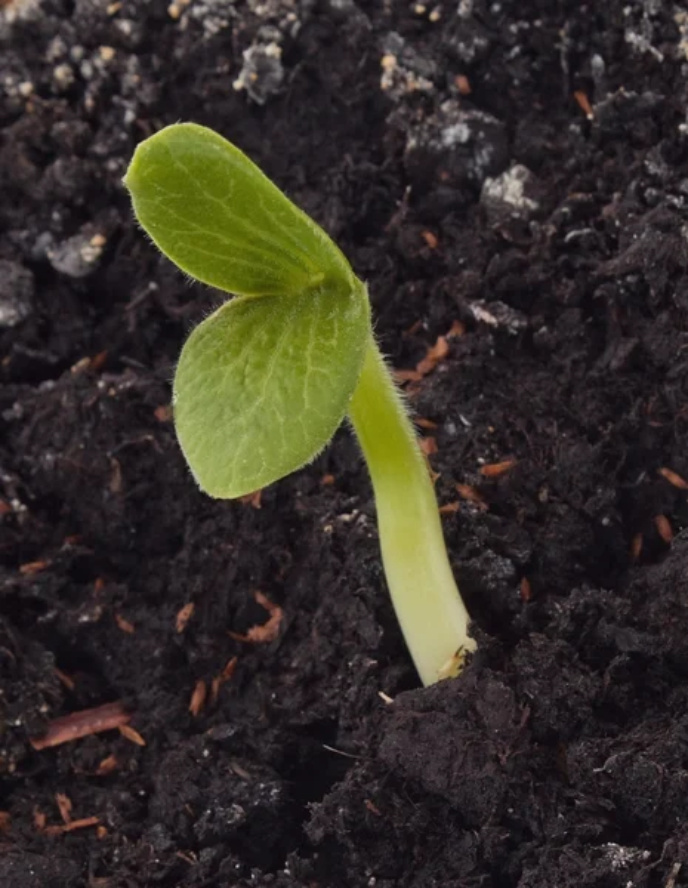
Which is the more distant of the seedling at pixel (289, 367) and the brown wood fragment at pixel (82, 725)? The brown wood fragment
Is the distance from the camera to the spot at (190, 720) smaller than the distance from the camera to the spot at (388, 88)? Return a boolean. True
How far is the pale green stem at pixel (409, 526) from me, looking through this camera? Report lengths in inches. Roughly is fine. Roughly 7 inches
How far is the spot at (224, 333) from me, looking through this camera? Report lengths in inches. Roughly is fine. Roughly 6 inches
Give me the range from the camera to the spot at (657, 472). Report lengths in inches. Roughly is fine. Roughly 8 inches
